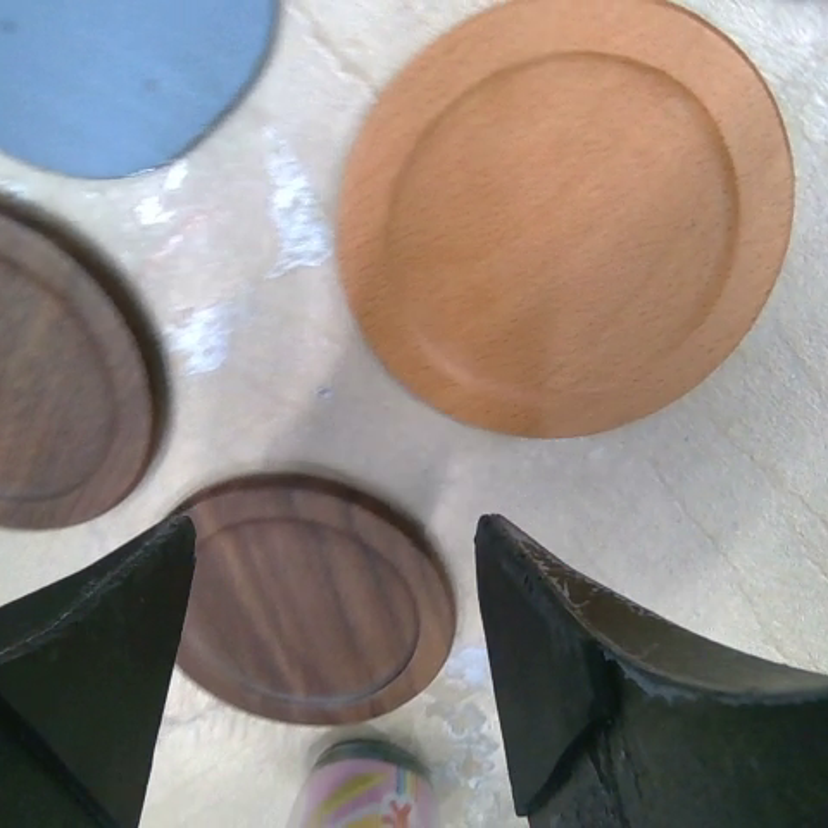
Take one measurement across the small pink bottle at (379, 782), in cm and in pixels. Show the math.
Physical size ≈ 4.0 cm
Edge pixels: (304, 782), (430, 782)
Apparent size = 430 - 304 = 126 px
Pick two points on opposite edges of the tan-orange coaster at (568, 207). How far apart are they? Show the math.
Physical size ≈ 9.0 cm
Edge pixels: (337, 219), (790, 219)
Apparent size = 790 - 337 = 453 px
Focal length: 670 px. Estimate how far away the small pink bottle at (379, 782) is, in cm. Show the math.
Depth = focal length × physical size / apparent size = 670 × 4.0 / 126 = 21.3 cm
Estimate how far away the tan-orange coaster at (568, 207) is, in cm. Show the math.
Depth = focal length × physical size / apparent size = 670 × 9.0 / 453 = 13.3 cm
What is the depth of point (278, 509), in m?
0.173
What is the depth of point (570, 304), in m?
0.142
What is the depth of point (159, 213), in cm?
14.8
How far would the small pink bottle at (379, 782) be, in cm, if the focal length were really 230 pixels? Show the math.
Depth = focal length × physical size / apparent size = 230 × 4.0 / 126 = 7.3 cm
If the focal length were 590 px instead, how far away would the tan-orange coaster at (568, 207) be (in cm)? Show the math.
Depth = focal length × physical size / apparent size = 590 × 9.0 / 453 = 11.7 cm
